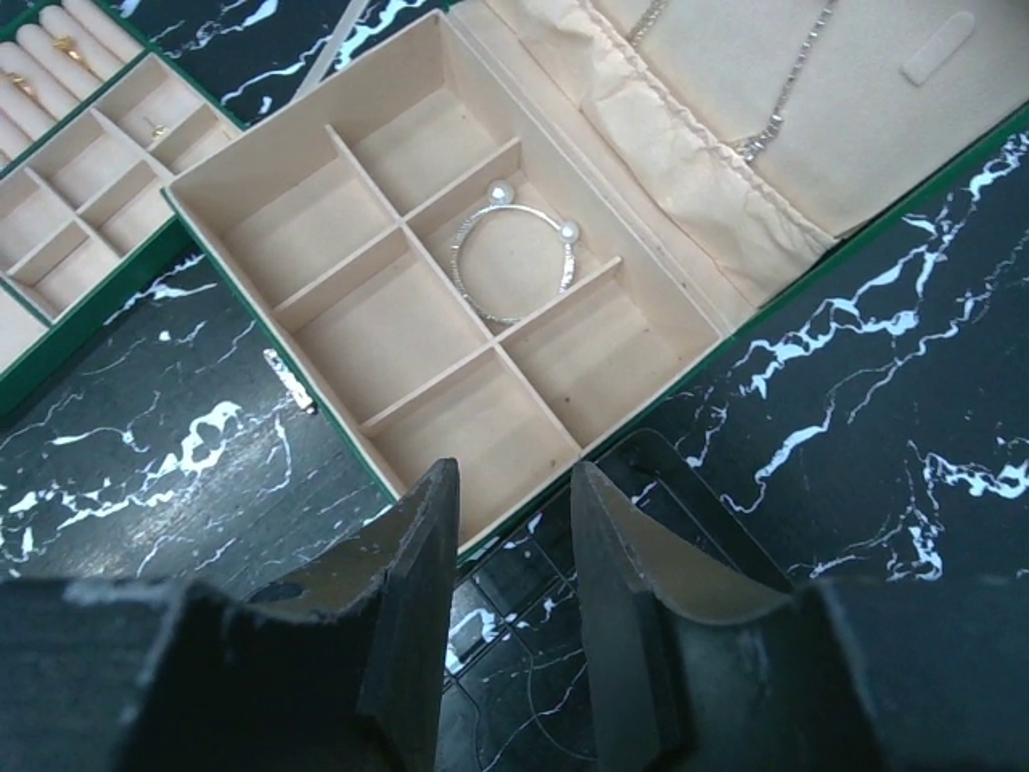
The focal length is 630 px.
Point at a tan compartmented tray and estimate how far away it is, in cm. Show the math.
Position in the image: (81, 205)
Edge pixels: (57, 134), (149, 235)
Size in the image = √((149 - 57)² + (235 - 134)²) = 137 px
Real size ≈ 7.2 cm
Distance from the camera = focal length × real size / size in the image = 630 × 7.2 / 137 = 33.1 cm
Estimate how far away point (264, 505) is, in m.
0.33
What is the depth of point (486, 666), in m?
0.32
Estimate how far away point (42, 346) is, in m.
0.32
